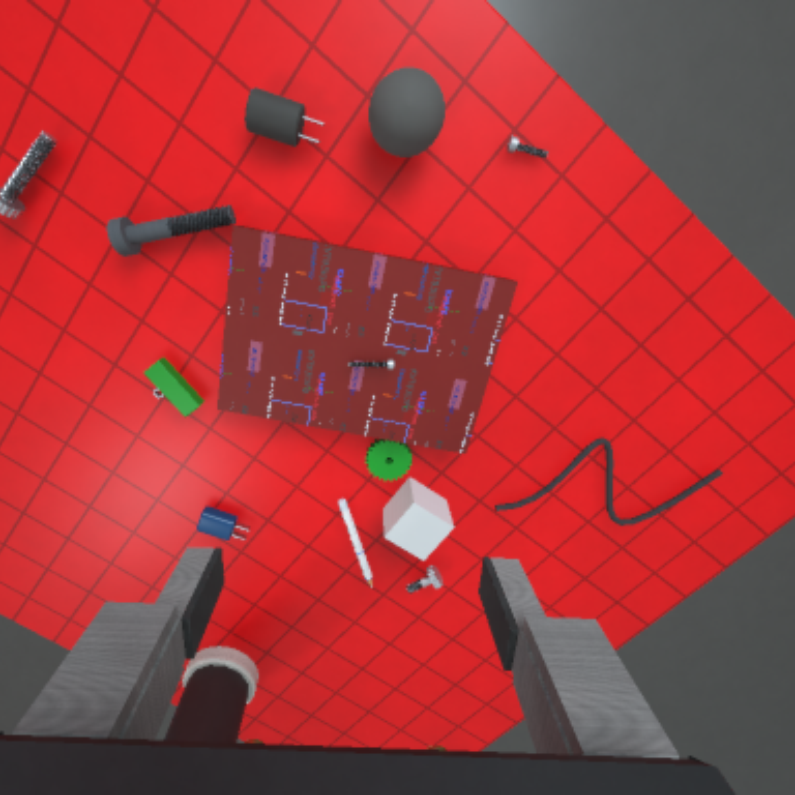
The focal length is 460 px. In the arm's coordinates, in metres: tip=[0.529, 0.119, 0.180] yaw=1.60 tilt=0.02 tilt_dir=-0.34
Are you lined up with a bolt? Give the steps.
Bolt: pixel (133, 234)
Where the gripper would land: (361, 365)
Error right in the picture: about -0.192 m
Error up in the picture: about 0.103 m
Picture right, in the arm's axes = (cos(yaw), sin(yaw)) = (cos(1.60), sin(1.60)) = (-0.029, 1.000)
Picture up, in the arm's axes = (-sin(yaw), cos(yaw)) = (-1.000, -0.029)
Move = error right * picture right + error up * picture up = -0.192 * (-0.029, 1.000) + 0.103 * (-1.000, -0.029) = (-0.097, -0.195) m
Goal = tip + move = (0.529, 0.119) + (-0.097, -0.195) = (0.432, -0.076) m
Distance to move = sqrt((-0.097)^2 + (-0.195)^2) = 0.218 m
Lined up (within 0.02 m)? 0.218 >= 0.02, so no
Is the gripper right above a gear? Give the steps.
Gear: pixel (384, 464)
Where the gripper would land: (361, 365)
Error right in the picture: about 0.026 m
Error up in the picture: about -0.110 m
Picture right, in the arm's axes = (cos(yaw), sin(yaw)) = (cos(1.60), sin(1.60)) = (-0.029, 1.000)
Picture up, in the arm's axes = (-sin(yaw), cos(yaw)) = (-1.000, -0.029)
Move = error right * picture right + error up * picture up = 0.026 * (-0.029, 1.000) + (-0.110) * (-1.000, -0.029) = (0.109, 0.029) m
Goal = tip + move = (0.529, 0.119) + (0.109, 0.029) = (0.638, 0.148) m
Distance to move = sqrt(0.109^2 + 0.029^2) = 0.113 m
Lined up (within 0.02 m)? 0.113 >= 0.02, so no
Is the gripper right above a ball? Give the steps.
Ball: pixel (406, 112)
Where the gripper would land: (361, 365)
Error right in the picture: about 0.026 m
Error up in the picture: about 0.188 m
Picture right, in the arm's axes = (cos(yaw), sin(yaw)) = (cos(1.60), sin(1.60)) = (-0.029, 1.000)
Picture up, in the arm's axes = (-sin(yaw), cos(yaw)) = (-1.000, -0.029)
Move = error right * picture right + error up * picture up = 0.026 * (-0.029, 1.000) + 0.188 * (-1.000, -0.029) = (-0.189, 0.021) m
Goal = tip + move = (0.529, 0.119) + (-0.189, 0.021) = (0.340, 0.140) m
Distance to move = sqrt((-0.189)^2 + 0.021^2) = 0.190 m
Lined up (within 0.02 m)? 0.190 >= 0.02, so no
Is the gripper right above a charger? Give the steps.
Charger: pixel (276, 116)
Where the gripper would land: (361, 365)
Error right in the picture: about -0.070 m
Error up in the picture: about 0.189 m
Picture right, in the arm's axes = (cos(yaw), sin(yaw)) = (cos(1.60), sin(1.60)) = (-0.029, 1.000)
Picture up, in the arm's axes = (-sin(yaw), cos(yaw)) = (-1.000, -0.029)
Move = error right * picture right + error up * picture up = -0.070 * (-0.029, 1.000) + 0.189 * (-1.000, -0.029) = (-0.187, -0.075) m
Goal = tip + move = (0.529, 0.119) + (-0.187, -0.075) = (0.342, 0.044) m
Distance to move = sqrt((-0.187)^2 + (-0.075)^2) = 0.201 m
Lined up (within 0.02 m)? 0.201 >= 0.02, so no
